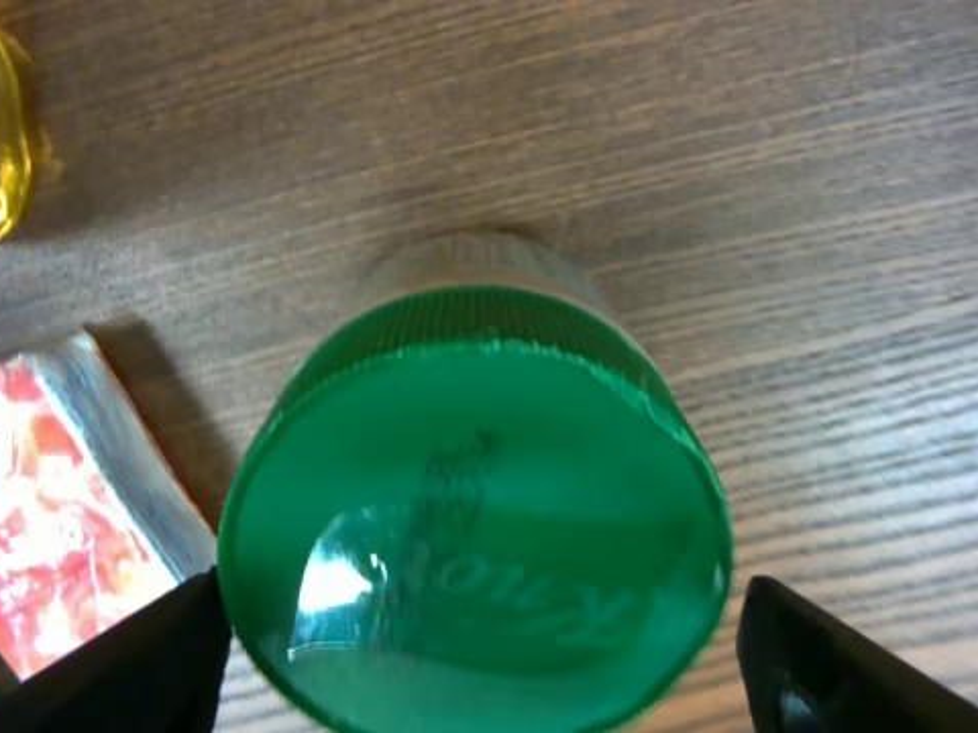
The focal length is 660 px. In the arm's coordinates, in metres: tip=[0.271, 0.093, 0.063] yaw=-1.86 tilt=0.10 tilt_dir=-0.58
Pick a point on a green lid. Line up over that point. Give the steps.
Green lid: pixel (475, 530)
Where the gripper would land: (482, 607)
Offset right in the image ≈ -0.001 m
Offset up in the image ≈ 0.016 m
Image right, in the arm's axes = (cos(yaw), sin(yaw)) = (cos(-1.86), sin(-1.86)) = (-0.285, -0.958)
Image up, in the arm's axes = (-sin(yaw), cos(yaw)) = (0.958, -0.285)
Move = offset right × image right + offset up × image up = -0.001 × (-0.285, -0.958) + 0.016 × (0.958, -0.285) = (0.016, -0.004) m
Target = tip + move = (0.271, 0.093) + (0.016, -0.004) = (0.287, 0.089) m
Length of the move = √(0.016² + (-0.004)²) = 0.016 m
Lined up to begin with (within 0.02 m)? 0.016 < 0.02, so yes
